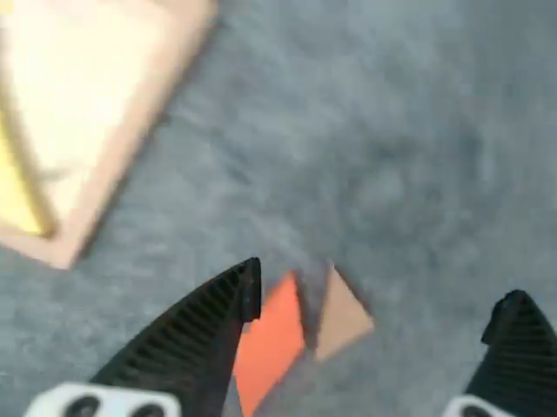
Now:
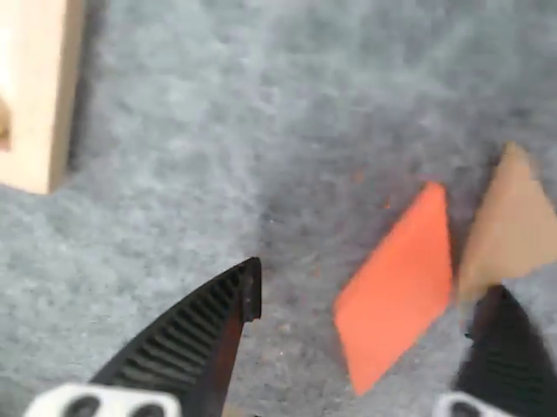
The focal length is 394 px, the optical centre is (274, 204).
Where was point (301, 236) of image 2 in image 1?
hidden
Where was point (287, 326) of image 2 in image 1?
hidden
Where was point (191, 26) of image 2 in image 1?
[175, 189]
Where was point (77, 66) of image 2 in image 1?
[107, 200]
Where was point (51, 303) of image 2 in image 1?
[33, 351]
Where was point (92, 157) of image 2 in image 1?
[100, 250]
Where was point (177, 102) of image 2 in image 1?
[159, 224]
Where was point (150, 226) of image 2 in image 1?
[122, 297]
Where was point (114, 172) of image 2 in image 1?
[110, 260]
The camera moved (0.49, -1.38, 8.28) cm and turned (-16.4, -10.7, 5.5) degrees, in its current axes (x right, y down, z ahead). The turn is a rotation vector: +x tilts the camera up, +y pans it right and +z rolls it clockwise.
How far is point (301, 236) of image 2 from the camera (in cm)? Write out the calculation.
Same point in image 1: hidden, so can't triangulate
Depth by eye: about 11.8 cm
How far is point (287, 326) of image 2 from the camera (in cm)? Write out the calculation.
Same point in image 1: hidden, so can't triangulate
Depth by eye: about 13.6 cm
